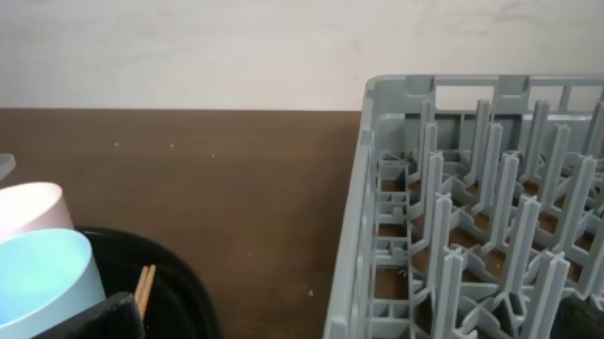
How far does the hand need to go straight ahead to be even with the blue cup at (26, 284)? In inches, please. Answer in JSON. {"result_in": 5.0}
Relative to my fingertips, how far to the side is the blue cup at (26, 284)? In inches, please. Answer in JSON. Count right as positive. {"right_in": -7.5}
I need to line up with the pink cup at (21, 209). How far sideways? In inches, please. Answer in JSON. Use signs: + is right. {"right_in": -9.1}
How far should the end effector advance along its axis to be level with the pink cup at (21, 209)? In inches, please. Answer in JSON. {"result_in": 7.4}
